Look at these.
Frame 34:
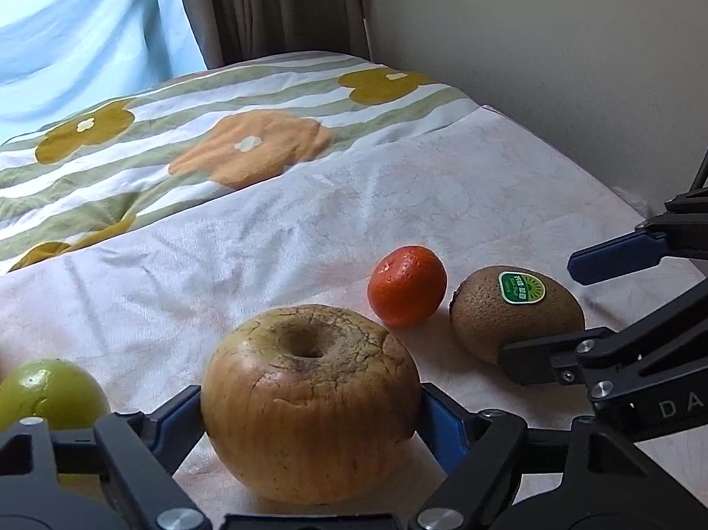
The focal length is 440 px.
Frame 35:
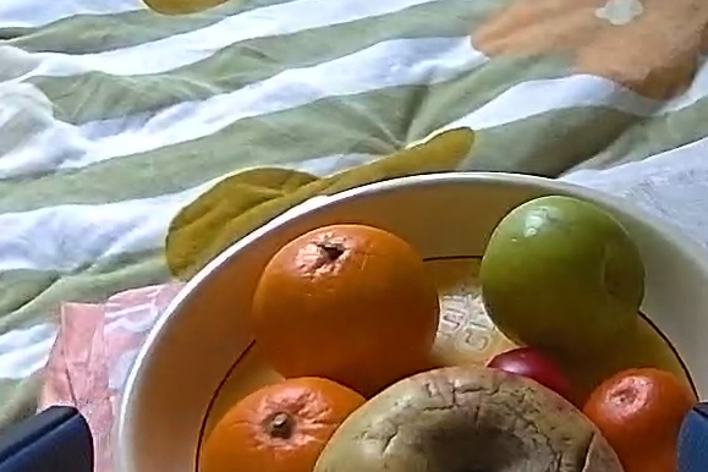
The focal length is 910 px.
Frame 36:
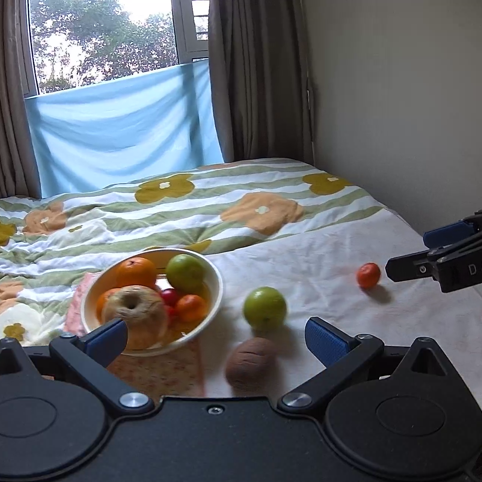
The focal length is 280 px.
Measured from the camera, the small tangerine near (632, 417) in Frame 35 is 245 mm away.
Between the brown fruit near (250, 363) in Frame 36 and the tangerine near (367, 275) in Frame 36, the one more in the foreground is the brown fruit.
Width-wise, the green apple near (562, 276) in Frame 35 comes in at 54 mm.
